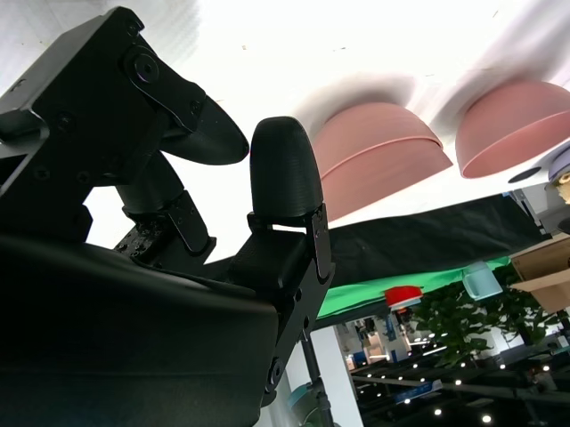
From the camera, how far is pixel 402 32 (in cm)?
25.0

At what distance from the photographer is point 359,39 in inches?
9.66

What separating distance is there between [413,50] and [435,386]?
6128 millimetres

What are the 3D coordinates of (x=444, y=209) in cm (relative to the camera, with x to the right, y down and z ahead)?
(41.6, -1.8, 92.5)

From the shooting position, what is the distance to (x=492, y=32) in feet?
0.908

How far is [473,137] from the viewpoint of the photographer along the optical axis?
33.3cm

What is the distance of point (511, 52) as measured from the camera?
308 mm

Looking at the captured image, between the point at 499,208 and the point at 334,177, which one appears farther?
the point at 499,208

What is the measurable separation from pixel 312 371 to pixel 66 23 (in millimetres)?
720

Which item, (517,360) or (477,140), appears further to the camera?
(517,360)

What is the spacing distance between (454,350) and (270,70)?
3.993m

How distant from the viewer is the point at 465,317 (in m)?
3.523

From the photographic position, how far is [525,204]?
0.974 meters

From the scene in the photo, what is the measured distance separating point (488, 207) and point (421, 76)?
2.520ft

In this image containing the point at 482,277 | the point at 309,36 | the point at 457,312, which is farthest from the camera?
the point at 457,312

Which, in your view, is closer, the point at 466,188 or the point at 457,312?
the point at 466,188

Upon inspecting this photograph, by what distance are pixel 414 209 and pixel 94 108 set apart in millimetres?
677

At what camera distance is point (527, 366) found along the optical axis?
4.508m

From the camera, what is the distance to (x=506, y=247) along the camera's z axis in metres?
0.931

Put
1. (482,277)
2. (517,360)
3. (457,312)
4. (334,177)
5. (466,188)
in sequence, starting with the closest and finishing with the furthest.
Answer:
(334,177)
(466,188)
(482,277)
(457,312)
(517,360)

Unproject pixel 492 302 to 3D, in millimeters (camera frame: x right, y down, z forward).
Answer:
(2114, 893, 3576)

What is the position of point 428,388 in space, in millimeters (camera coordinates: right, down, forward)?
(2166, 2637, 5322)

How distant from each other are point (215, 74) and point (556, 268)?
2069 millimetres
